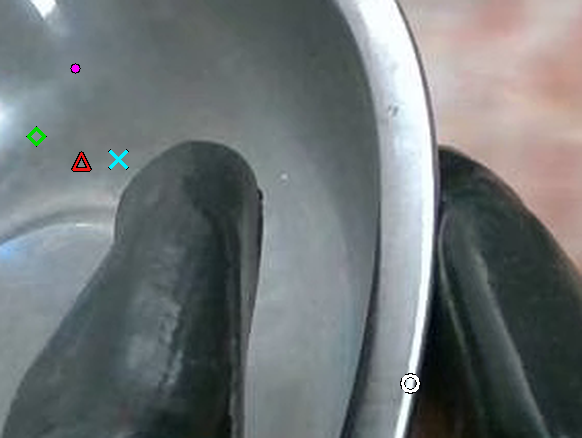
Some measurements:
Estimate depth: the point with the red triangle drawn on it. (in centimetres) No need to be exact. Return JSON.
{"result_cm": 18}
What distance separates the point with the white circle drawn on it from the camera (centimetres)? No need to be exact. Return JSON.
{"result_cm": 6}
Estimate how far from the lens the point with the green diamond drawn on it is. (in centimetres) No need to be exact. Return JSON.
{"result_cm": 19}
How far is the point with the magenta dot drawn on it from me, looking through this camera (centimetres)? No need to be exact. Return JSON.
{"result_cm": 18}
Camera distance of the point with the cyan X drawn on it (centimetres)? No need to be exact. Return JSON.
{"result_cm": 17}
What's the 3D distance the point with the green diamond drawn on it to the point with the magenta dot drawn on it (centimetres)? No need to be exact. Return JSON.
{"result_cm": 2}
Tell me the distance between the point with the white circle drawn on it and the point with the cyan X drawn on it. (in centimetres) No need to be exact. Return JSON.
{"result_cm": 12}
